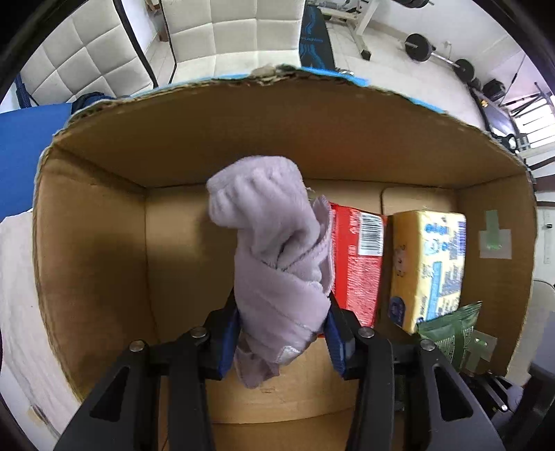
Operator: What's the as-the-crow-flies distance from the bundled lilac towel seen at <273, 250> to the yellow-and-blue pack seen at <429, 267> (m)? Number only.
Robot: 0.109
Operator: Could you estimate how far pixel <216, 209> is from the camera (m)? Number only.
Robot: 0.082
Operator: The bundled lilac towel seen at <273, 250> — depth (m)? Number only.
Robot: 0.085
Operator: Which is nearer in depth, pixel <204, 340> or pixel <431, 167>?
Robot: pixel <204, 340>
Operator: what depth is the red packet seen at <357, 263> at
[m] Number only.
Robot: 0.132
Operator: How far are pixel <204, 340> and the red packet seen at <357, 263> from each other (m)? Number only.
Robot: 0.103
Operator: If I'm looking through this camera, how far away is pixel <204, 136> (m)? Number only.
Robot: 0.084
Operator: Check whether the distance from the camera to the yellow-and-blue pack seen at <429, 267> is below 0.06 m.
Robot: Nope.
